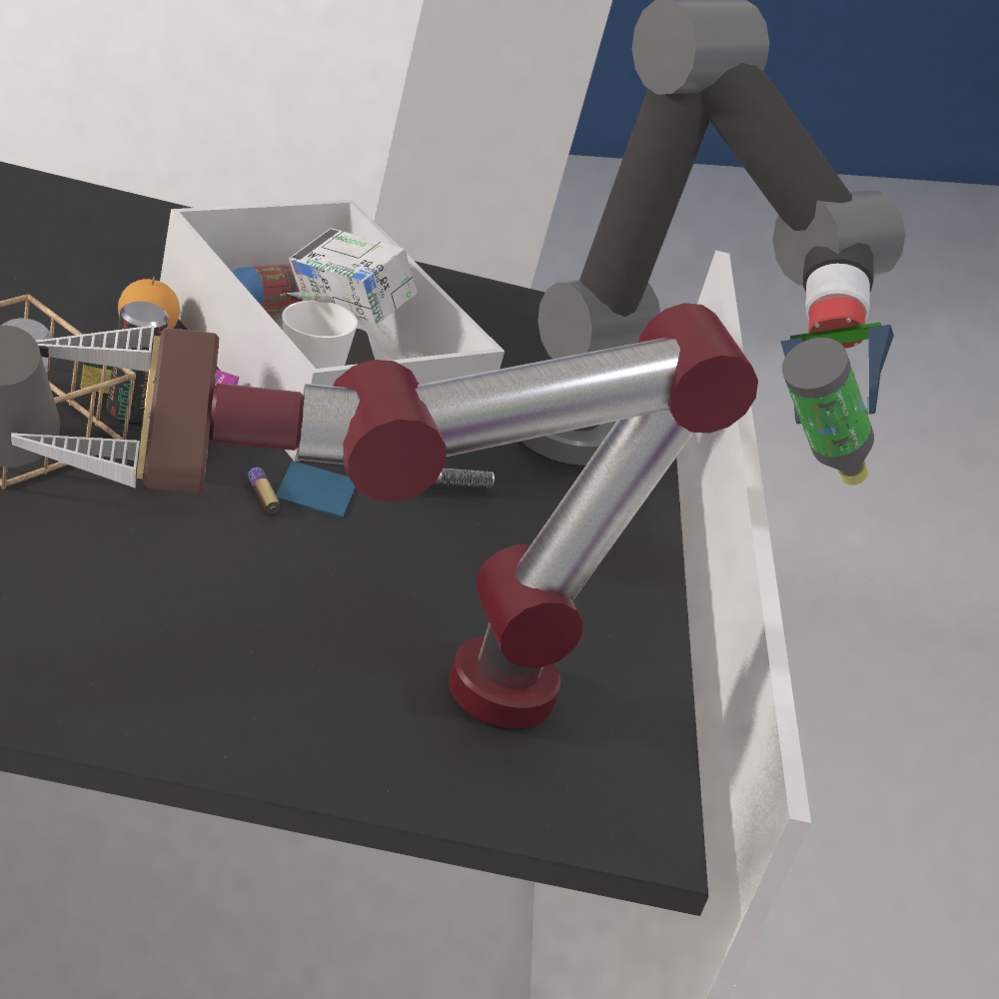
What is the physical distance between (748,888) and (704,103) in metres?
0.840

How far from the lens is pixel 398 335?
231.8cm

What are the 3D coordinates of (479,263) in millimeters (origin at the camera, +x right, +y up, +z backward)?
(-47, 540, -4127)

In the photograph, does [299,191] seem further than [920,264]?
No

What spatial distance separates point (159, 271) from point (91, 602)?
0.697m

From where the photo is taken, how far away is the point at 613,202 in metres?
2.045

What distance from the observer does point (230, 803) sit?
5.285 ft

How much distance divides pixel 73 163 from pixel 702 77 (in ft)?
5.976

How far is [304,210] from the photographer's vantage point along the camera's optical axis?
91.97 inches

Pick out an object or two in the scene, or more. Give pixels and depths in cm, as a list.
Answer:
- bottle [830, 406]: 181.1 cm
- battery [264, 491]: 196.9 cm

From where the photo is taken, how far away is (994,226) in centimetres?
564.5

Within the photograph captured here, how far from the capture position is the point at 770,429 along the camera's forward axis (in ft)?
13.869

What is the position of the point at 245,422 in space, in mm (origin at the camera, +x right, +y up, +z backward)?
(-206, 63, -1458)

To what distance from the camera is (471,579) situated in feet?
6.420

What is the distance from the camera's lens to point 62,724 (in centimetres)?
162.7

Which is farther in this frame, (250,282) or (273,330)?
(250,282)

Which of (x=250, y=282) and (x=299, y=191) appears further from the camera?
(x=299, y=191)

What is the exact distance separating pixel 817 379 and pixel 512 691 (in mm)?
434
